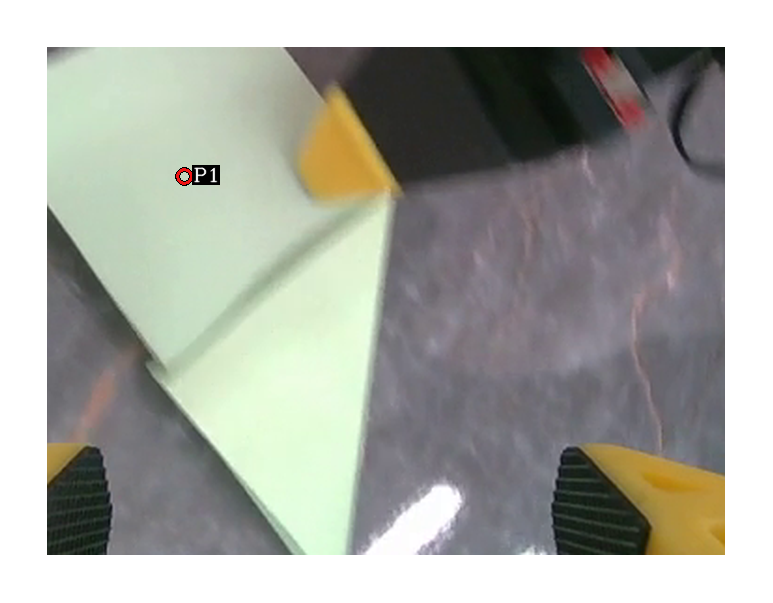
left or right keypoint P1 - Left
